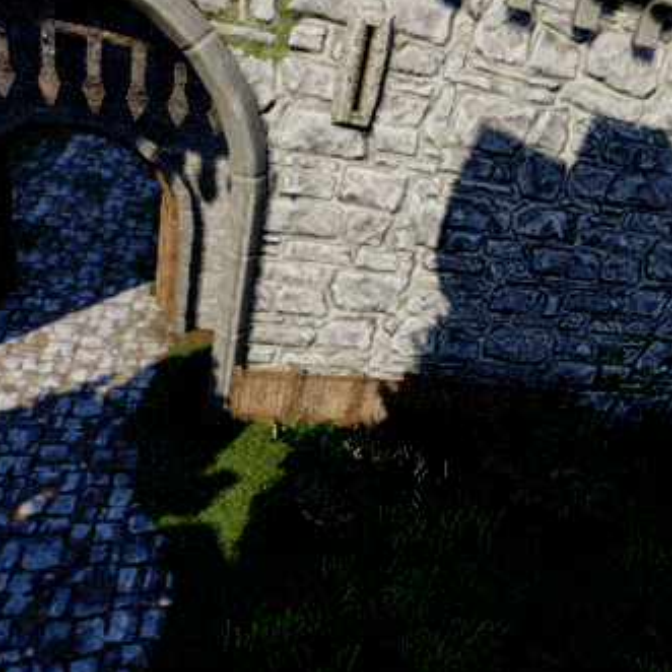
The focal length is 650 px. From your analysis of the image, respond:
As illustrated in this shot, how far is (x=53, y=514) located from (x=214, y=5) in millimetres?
6747

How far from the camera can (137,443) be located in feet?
35.0

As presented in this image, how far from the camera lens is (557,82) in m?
8.73

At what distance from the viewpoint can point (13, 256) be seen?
13.0 meters

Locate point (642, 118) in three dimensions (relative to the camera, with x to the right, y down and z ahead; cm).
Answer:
(468, -334, 912)

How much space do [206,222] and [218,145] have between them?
145 cm

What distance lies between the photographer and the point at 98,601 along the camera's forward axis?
848 centimetres

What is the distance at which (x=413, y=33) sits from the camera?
8.23 m

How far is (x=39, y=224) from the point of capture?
15517 millimetres

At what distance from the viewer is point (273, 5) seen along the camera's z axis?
26.2ft

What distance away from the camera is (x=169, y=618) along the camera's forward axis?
8396 mm

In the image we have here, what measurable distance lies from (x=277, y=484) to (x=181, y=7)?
6.47 metres

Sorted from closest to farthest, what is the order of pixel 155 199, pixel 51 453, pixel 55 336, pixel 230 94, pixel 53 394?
pixel 230 94 < pixel 51 453 < pixel 53 394 < pixel 55 336 < pixel 155 199

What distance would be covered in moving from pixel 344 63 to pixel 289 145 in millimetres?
1317

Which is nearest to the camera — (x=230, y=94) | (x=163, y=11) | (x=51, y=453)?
(x=163, y=11)

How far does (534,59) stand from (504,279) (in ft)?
11.5

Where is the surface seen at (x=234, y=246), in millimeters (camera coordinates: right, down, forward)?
(-1332, -1276, 9528)

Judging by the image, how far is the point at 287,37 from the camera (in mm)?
8186

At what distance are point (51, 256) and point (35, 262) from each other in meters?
0.39

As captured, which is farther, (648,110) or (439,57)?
(648,110)

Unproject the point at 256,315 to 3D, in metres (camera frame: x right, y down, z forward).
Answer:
(-1.12, -0.34, 10.45)

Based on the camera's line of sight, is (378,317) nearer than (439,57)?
No

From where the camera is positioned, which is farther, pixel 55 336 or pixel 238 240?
pixel 55 336
